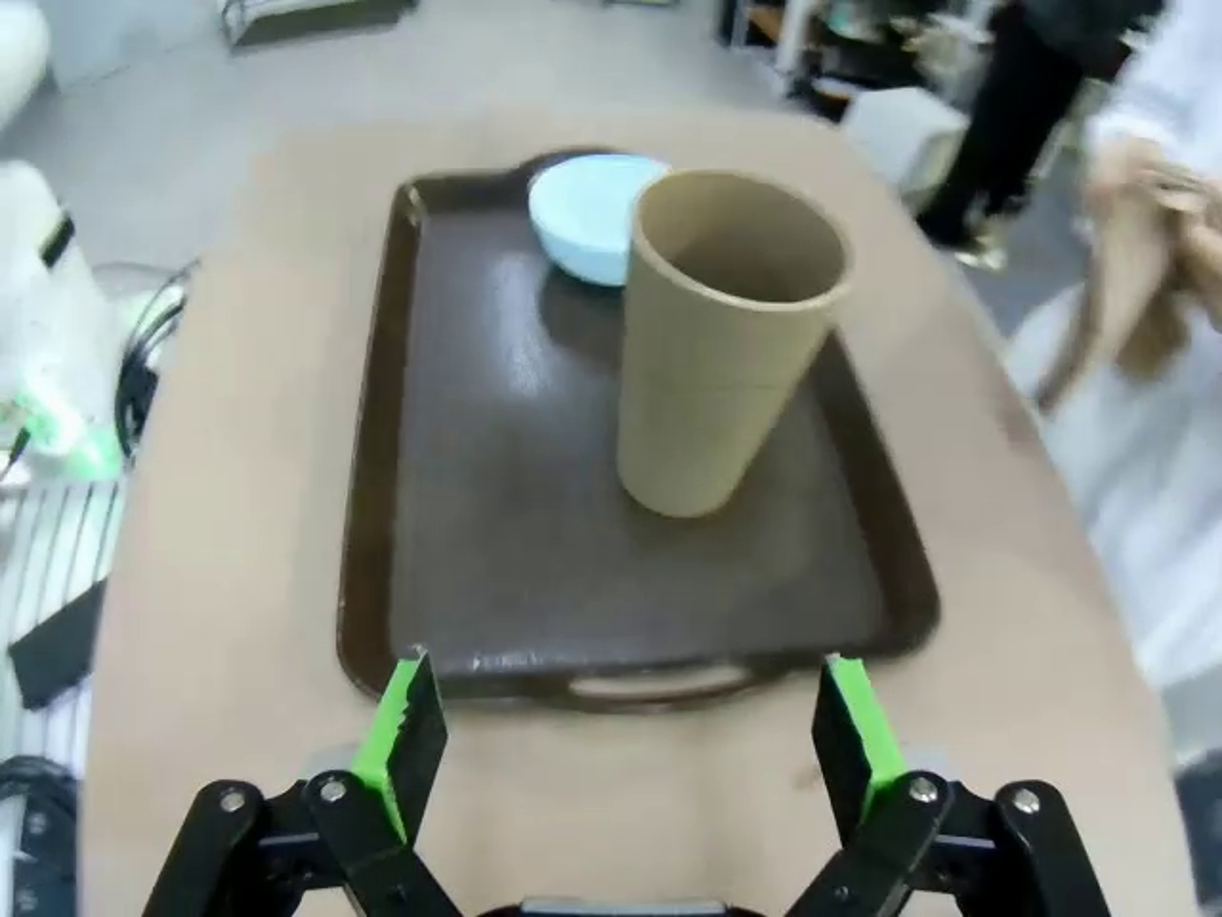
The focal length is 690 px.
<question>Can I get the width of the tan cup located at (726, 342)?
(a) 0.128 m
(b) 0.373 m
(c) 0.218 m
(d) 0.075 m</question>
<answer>d</answer>
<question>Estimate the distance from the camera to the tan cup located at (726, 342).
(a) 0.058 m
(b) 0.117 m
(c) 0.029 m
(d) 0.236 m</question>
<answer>d</answer>
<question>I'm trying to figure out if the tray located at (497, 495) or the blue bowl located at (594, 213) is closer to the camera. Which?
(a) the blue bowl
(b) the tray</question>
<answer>b</answer>
